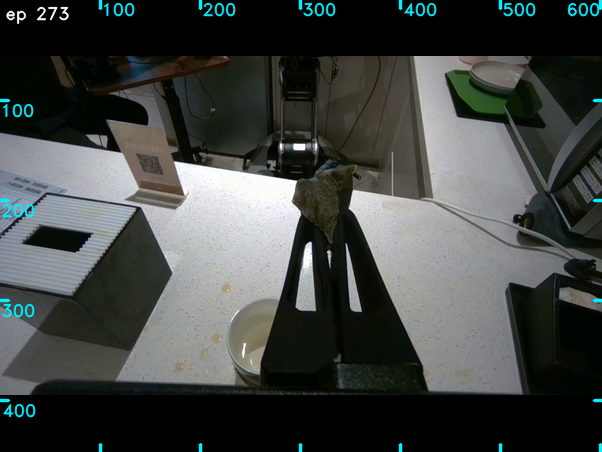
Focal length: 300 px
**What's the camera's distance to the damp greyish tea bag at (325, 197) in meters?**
0.13 m.

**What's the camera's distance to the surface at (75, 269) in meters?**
0.32 m.

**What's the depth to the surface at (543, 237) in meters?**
0.51 m.

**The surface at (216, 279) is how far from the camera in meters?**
0.49 m.

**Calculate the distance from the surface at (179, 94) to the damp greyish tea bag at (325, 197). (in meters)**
1.64 m.

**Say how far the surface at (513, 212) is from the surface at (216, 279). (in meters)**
0.57 m.

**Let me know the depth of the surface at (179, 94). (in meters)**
1.50 m.

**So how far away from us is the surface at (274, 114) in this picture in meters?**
1.57 m.

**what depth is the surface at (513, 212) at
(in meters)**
0.58 m.

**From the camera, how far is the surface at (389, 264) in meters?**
0.51 m.

